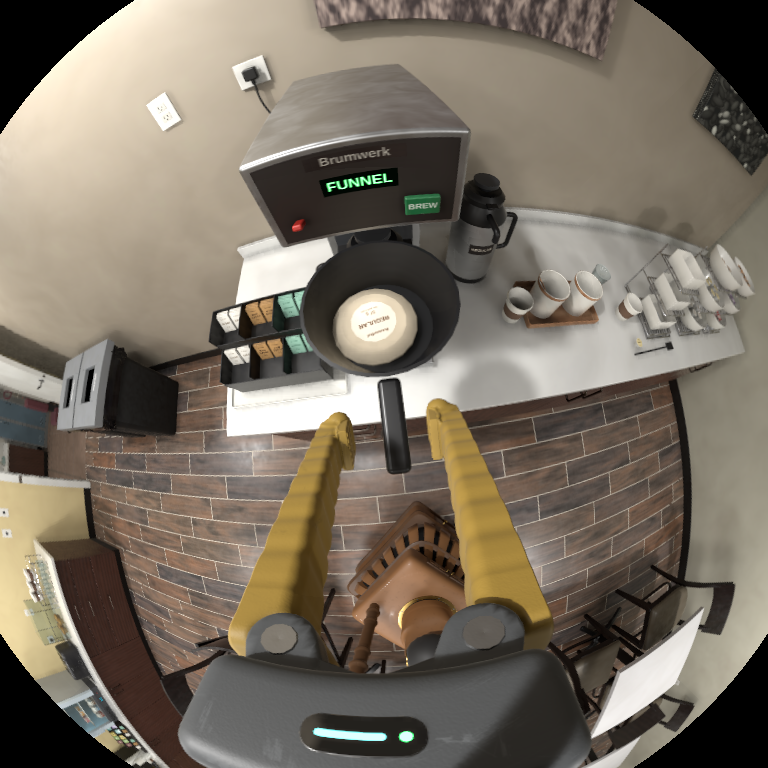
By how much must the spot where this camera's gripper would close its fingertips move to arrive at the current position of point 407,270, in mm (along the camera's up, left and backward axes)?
(184, -25, -101)

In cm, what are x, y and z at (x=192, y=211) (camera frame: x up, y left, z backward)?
(62.8, 69.7, -69.4)

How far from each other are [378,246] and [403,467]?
25.5cm

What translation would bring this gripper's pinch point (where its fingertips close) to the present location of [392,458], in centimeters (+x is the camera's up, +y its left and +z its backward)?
(-3.0, -0.3, -2.0)

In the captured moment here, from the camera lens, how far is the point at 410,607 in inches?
28.47

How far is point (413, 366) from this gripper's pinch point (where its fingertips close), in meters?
0.068

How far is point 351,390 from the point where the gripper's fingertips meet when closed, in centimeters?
57.7

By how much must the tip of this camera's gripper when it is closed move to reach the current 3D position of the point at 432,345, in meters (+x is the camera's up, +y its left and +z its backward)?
(0.082, -0.049, -0.076)

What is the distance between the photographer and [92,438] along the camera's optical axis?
1841 mm

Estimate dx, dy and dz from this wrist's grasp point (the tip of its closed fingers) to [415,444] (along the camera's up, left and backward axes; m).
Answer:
(-0.316, -0.179, -1.357)

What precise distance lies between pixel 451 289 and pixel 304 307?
165 millimetres

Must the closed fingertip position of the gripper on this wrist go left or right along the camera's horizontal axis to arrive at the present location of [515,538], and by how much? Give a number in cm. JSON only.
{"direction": "right", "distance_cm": 3.5}

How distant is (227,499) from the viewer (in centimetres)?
158.6

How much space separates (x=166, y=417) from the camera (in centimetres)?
165.4

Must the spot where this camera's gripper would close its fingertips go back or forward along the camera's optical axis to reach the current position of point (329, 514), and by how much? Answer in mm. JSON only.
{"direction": "back", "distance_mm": 105}

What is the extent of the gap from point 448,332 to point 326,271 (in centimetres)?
16.4

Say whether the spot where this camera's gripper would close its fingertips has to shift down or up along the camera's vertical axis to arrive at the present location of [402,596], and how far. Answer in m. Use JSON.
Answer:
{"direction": "down", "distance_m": 0.697}

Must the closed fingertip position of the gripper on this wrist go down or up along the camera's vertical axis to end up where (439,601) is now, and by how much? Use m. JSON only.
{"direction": "down", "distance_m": 0.707}

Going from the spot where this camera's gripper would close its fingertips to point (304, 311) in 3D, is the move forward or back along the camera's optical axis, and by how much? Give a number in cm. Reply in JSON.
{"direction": "forward", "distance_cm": 6.2}

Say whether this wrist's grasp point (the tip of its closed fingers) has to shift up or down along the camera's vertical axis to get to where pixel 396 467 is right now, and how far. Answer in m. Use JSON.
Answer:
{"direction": "down", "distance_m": 0.039}
